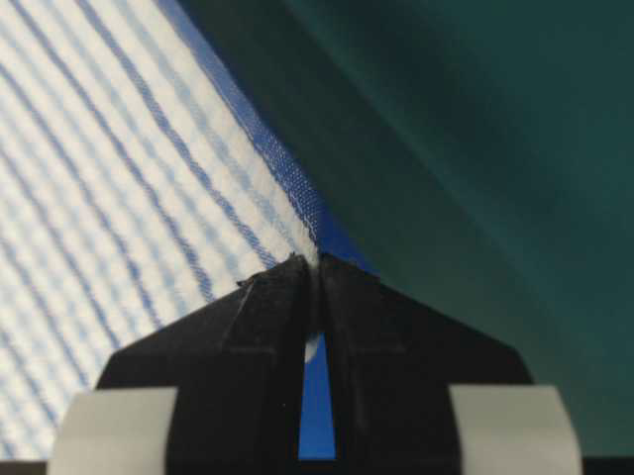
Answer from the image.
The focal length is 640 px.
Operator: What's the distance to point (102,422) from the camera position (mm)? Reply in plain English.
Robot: The distance between the lens and point (102,422) is 76 mm.
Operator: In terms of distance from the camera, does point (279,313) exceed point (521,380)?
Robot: yes
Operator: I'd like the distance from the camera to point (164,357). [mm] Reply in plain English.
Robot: The z-distance from the camera to point (164,357) is 85 mm.
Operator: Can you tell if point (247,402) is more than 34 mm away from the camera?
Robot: yes
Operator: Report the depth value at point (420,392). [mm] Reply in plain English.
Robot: Point (420,392) appears at a camera distance of 79 mm.
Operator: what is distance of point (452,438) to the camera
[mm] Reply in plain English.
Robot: Point (452,438) is at a depth of 77 mm.
